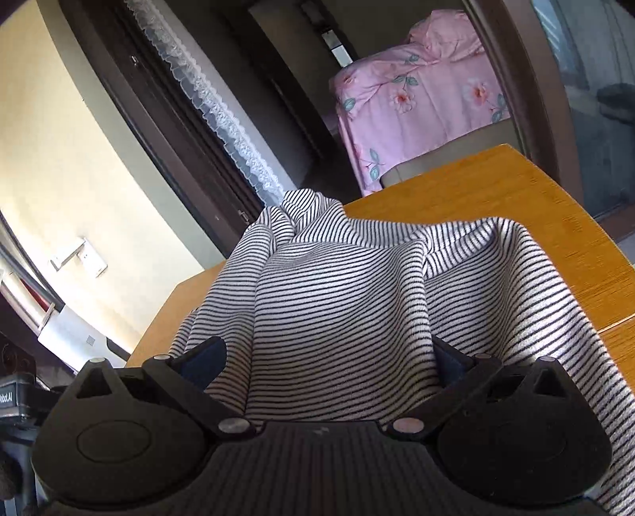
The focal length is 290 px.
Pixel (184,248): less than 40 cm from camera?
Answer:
no
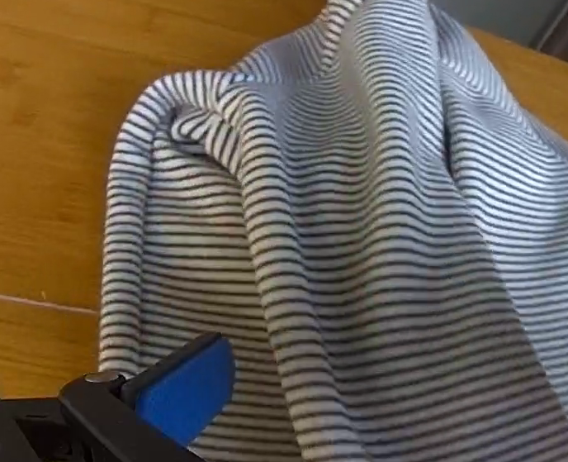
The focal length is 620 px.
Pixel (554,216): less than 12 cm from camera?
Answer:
no
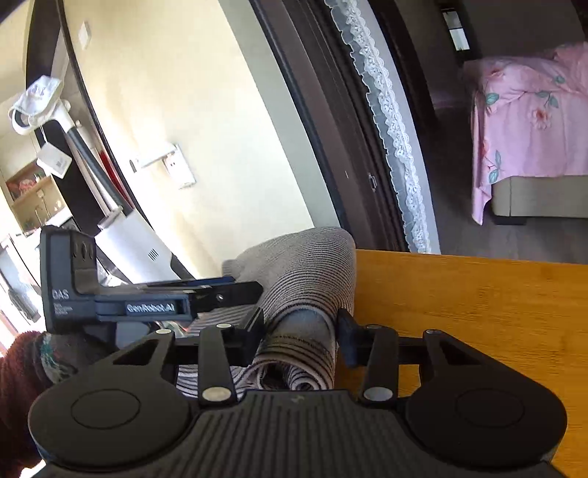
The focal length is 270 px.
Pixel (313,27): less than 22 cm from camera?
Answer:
no
